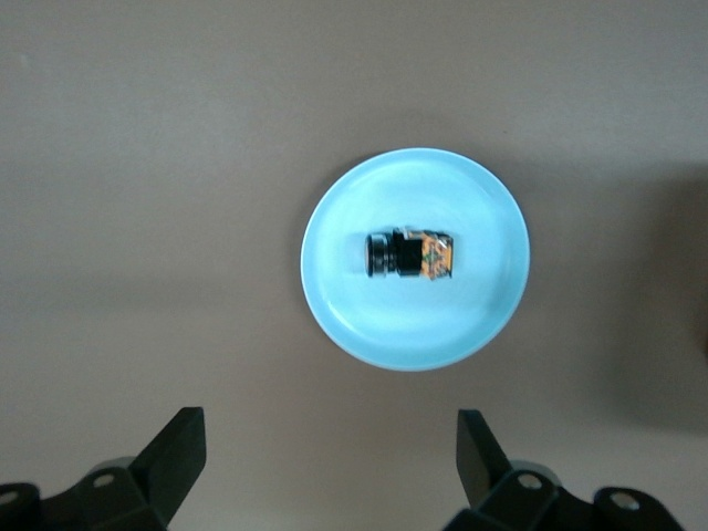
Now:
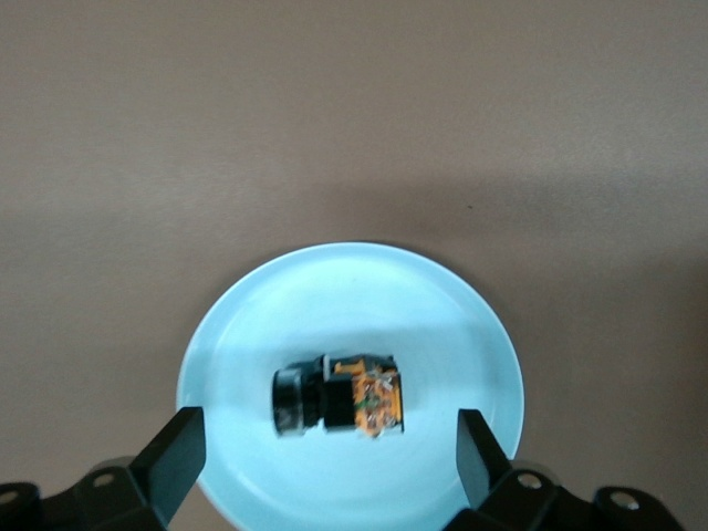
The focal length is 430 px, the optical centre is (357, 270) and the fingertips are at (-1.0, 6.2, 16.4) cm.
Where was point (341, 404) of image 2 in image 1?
[413, 255]
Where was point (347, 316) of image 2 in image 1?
[416, 202]
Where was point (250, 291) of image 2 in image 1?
[350, 182]
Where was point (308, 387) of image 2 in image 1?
[392, 244]
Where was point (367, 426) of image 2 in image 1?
[428, 272]
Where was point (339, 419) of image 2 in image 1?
[411, 265]
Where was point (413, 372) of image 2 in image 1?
[457, 242]
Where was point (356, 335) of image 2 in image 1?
[421, 215]
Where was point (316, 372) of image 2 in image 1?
[399, 233]
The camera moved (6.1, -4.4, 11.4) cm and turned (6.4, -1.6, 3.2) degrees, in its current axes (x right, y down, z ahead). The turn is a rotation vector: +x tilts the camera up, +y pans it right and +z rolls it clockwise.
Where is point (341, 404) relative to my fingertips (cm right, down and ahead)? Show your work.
In image 1: (413, 255)
Lens distortion: small
With the camera's turn undone = (413, 255) rotated by (-6.4, 1.6, -3.2) degrees = (426, 300)
Parallax in y = 300 - 404 = -104 px
Pixels from centre = 300 - 270 = 30 px
Depth = (focal length × move down - pixels from centre × move ahead) / parallax = (430 × (-4.4) - 30 × 11.4) / (-104) = (-1892 - 342) / (-104) = -2234 / (-104) = 21.5 cm
Right of the camera = (x - centre x) × depth / focal length = (341 - 357) × 21.5 / 430 = -0.8 cm
Down from the camera = (y - centre y) × depth / focal length = (404 - 270) × 21.5 / 430 = 6.7 cm
From the fingertips = (right, down, depth) - fingertips = (-0.8, 6.7, 21.5) - (-1.0, 6.2, 16.4) = (0.2, 0.5, 5.1) cm
Would closing now pinch that exact spot? no
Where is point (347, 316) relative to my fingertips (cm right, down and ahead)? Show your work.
In image 1: (416, 202)
Lens distortion: small
With the camera's turn undone = (416, 202) rotated by (-6.4, 1.6, -3.2) degrees = (425, 247)
Parallax in x = 425 - 347 = 78 px
Pixels from centre = 425 - 357 = 68 px
Depth = (focal length × move right - pixels from centre × move ahead) / parallax = (430 × 6.1 - 68 × 11.4) / 78 = (2623 - 775.2) / 78 = 1847.8 / 78 = 23.7 cm
Right of the camera = (x - centre x) × depth / focal length = (347 - 357) × 23.7 / 430 = -0.6 cm
Down from the camera = (y - centre y) × depth / focal length = (316 - 270) × 23.7 / 430 = 2.5 cm
From the fingertips = (right, down, depth) - fingertips = (-0.6, 2.5, 23.7) - (-1.0, 6.2, 16.4) = (0.4, -3.7, 7.3) cm
Would closing now pinch that exact spot? no
